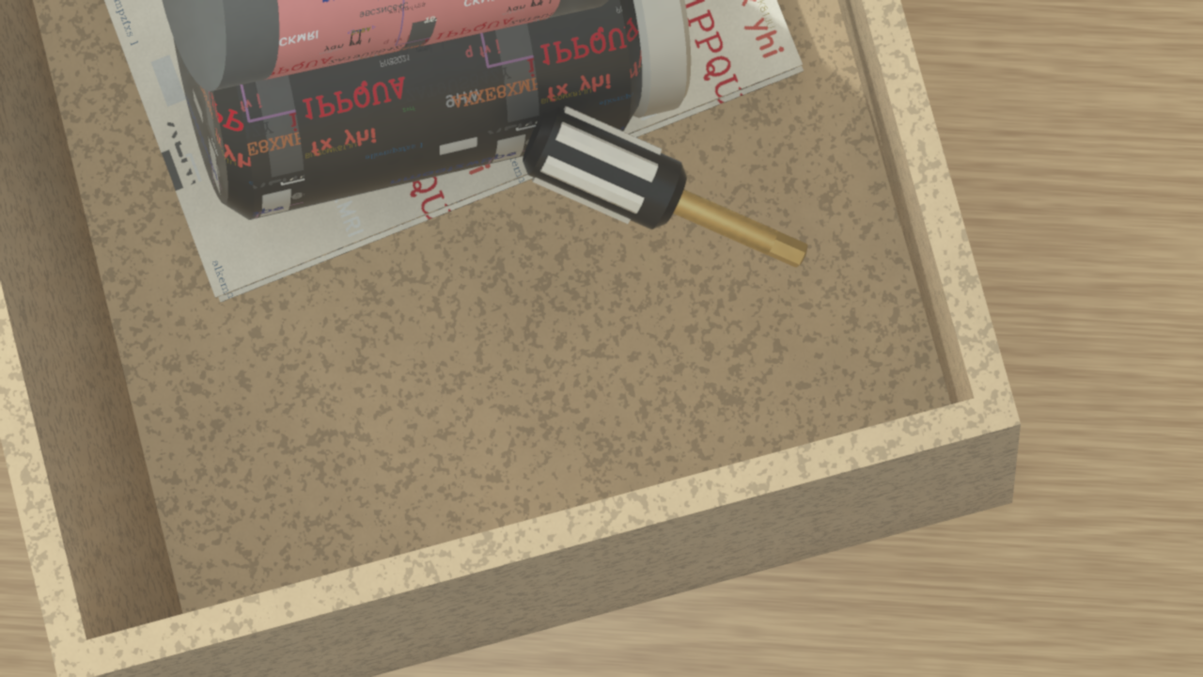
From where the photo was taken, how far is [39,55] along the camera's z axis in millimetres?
1270

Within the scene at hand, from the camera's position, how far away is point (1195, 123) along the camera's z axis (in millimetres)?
1253

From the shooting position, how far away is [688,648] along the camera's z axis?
124.1 centimetres

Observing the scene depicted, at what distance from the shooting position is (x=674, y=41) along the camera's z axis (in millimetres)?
1193

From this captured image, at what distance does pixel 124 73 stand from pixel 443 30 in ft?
0.61

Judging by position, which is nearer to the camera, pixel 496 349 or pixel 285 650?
pixel 285 650

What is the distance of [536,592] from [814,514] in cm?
8.1

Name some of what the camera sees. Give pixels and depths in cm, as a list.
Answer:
- screwdriver (634, 181): 117.8 cm

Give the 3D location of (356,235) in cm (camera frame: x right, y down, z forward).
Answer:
(-7.4, -3.1, 125.7)

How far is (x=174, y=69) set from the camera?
127.0cm

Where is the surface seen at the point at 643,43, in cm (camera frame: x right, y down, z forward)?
(1.2, -8.5, 119.2)

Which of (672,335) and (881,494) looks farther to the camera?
(672,335)

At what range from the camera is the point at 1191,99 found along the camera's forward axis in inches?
49.40

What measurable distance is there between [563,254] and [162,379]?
129mm

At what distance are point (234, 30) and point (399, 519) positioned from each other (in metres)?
0.21

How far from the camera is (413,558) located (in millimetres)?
1081

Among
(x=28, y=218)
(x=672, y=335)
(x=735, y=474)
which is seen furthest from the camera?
(x=672, y=335)

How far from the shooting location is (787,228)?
1256 mm
